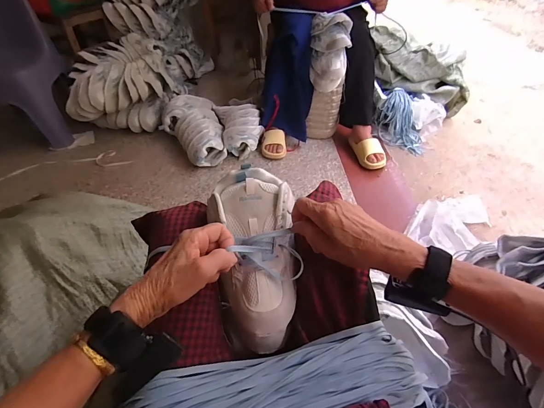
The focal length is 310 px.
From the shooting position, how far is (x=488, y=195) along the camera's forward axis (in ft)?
3.969

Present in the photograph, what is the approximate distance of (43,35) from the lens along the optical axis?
51.04 inches

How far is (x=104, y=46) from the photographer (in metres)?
1.469

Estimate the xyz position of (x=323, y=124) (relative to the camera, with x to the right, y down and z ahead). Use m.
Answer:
(0.220, -0.340, 1.313)

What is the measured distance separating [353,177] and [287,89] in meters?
0.433

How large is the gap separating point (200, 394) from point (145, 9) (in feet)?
5.575

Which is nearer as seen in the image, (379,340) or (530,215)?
(379,340)

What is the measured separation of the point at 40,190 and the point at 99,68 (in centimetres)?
55.6

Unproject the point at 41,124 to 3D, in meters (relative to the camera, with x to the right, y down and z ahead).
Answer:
(-0.986, -0.338, 1.306)

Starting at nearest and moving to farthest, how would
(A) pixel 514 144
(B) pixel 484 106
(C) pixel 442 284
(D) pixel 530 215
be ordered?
(C) pixel 442 284
(D) pixel 530 215
(A) pixel 514 144
(B) pixel 484 106

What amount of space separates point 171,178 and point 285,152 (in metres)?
0.474

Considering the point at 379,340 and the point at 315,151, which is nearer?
the point at 379,340

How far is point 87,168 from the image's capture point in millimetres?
1255

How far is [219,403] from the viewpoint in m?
0.331

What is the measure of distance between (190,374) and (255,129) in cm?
100.1

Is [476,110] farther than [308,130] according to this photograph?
Yes

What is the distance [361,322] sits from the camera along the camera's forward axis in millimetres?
381

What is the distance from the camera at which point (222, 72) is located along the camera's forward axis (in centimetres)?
184.6

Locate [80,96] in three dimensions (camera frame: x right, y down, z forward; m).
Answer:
(-0.795, -0.446, 1.269)

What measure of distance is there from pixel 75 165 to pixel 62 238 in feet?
2.420

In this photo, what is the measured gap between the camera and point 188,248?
0.332 m

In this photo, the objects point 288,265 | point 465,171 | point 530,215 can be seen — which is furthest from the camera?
point 465,171

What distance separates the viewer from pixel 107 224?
2.489 feet
